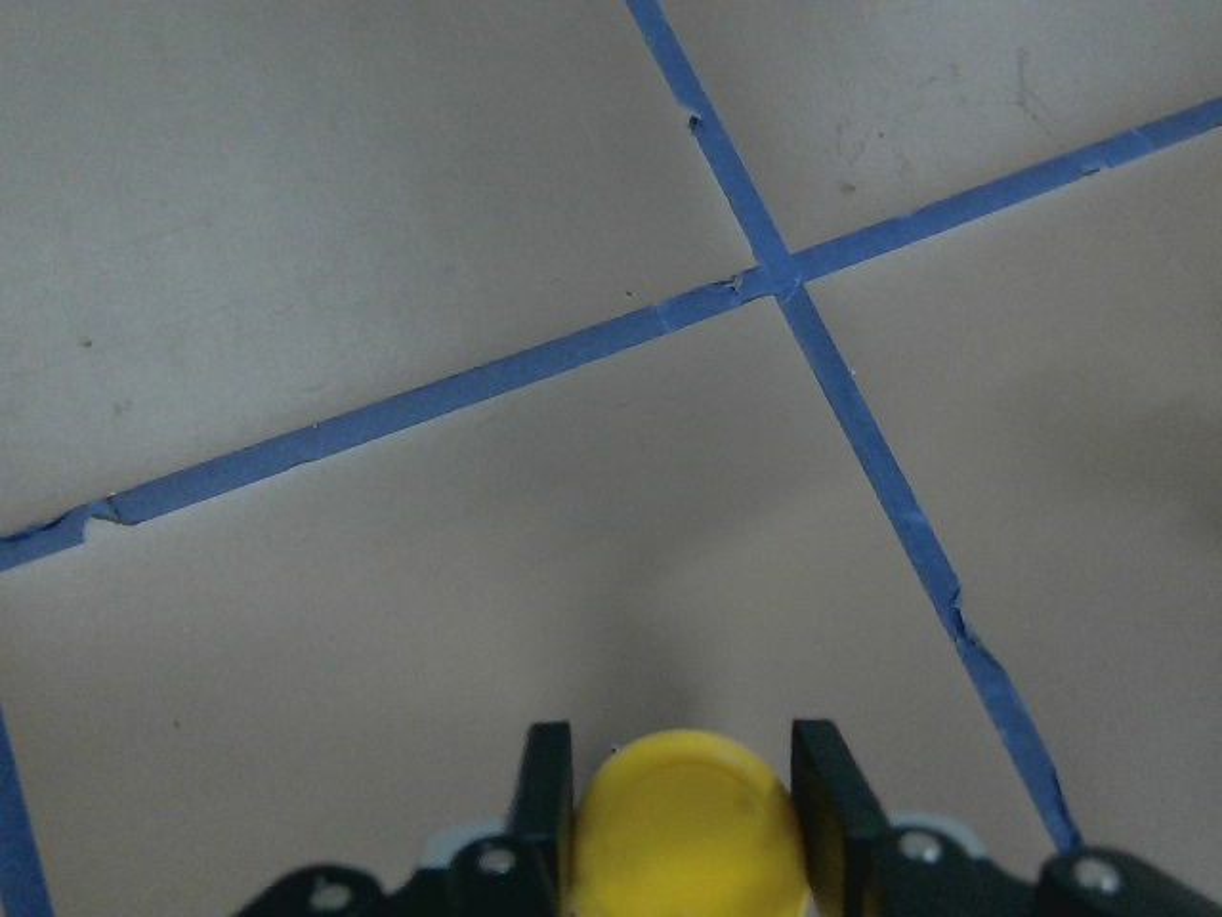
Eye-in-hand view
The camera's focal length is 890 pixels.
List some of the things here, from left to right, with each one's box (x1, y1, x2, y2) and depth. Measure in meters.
- blue tape: [0, 709, 53, 917], 0.208 m
- blue tape: [0, 99, 1222, 571], 0.237 m
- blue tape: [626, 0, 1081, 850], 0.233 m

